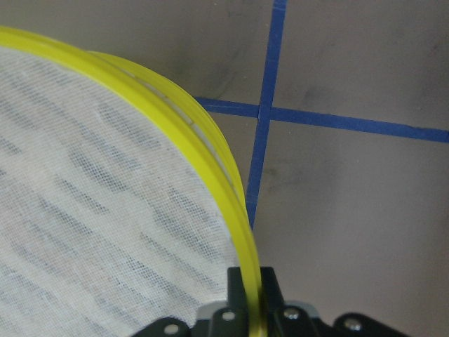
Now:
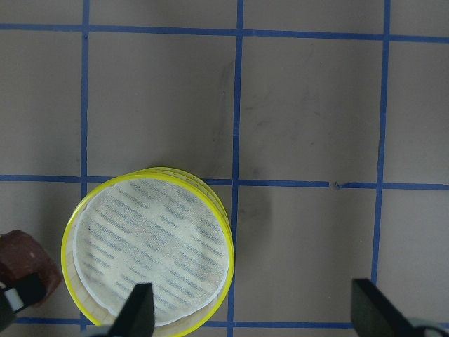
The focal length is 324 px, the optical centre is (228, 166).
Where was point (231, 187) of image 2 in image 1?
[255, 121]
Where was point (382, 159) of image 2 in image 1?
out of view
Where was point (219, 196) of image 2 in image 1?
[228, 138]
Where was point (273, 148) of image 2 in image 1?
[354, 48]
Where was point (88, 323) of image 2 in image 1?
out of view
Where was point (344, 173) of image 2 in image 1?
out of view
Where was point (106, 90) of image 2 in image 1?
out of view
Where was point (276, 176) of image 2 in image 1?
[349, 108]
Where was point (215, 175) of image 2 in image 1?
[226, 93]
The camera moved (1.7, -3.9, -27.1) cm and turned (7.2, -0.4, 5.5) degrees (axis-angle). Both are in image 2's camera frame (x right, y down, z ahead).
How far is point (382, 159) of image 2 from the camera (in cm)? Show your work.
Same point in image 1: out of view, so can't triangulate
Depth by eye ≈ 53.6 cm
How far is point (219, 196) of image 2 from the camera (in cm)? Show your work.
Same point in image 1: (228, 138)
Lens distortion: small
Corrected for the turn = (228, 138) rotated by (-7.2, 0.4, -5.5) degrees = (230, 179)
Shift in y = 179 - 196 = -17 px
Pixels from centre = 179 - 166 = 13 px
Depth = (focal length · move down - pixels from centre · move ahead) / shift = (324 · (-3.9) - 13 · (-27.1)) / (-17) = (-1263.6 - (-352.3)) / (-17) = -911.3 / (-17) = 53.6 cm
